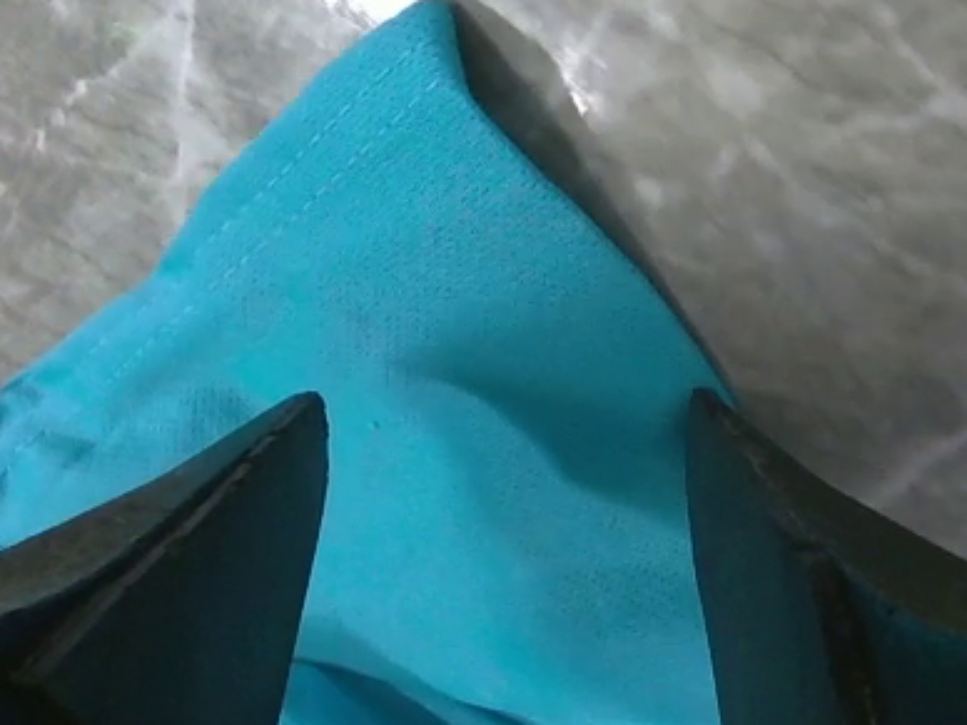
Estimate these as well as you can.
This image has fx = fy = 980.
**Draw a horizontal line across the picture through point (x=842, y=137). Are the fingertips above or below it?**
Below.

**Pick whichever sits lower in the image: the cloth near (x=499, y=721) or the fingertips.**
The cloth near (x=499, y=721).

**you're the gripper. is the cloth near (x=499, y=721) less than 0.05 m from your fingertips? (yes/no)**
No.

